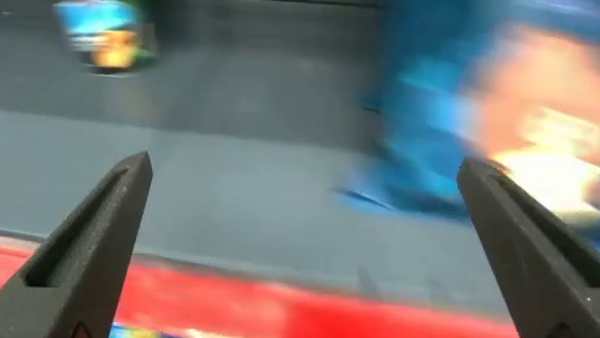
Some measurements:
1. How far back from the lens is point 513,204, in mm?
102 millimetres
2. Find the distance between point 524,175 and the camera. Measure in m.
0.257 metres
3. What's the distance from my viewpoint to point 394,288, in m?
0.243 metres
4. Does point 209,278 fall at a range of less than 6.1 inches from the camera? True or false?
False
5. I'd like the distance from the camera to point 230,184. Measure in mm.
301 millimetres
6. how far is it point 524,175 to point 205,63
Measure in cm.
32.7 centimetres
